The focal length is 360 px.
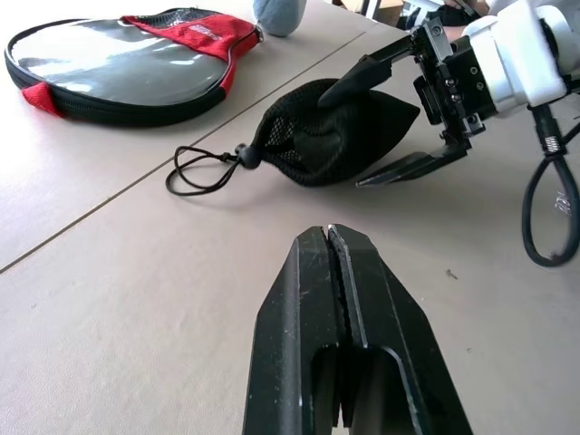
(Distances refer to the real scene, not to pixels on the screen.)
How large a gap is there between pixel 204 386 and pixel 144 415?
25 mm

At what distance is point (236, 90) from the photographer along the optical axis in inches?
13.58

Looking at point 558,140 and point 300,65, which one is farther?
point 300,65

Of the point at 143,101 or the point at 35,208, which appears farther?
the point at 143,101

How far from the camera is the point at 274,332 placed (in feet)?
0.201

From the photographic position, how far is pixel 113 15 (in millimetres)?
370

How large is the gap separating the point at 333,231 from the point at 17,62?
291 mm

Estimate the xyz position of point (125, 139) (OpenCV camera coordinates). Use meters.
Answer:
(-0.121, -0.059, 0.258)

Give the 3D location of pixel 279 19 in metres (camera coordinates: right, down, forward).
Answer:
(-0.015, -0.253, 0.445)

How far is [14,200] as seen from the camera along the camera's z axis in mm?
197

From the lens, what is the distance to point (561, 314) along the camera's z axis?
0.220m

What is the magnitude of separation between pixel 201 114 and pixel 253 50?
16.5 centimetres

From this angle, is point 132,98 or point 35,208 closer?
point 35,208

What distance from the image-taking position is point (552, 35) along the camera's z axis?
0.184 m

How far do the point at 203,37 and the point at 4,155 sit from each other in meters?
0.220

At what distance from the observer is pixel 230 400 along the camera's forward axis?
0.489ft

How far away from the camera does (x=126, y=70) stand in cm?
29.1
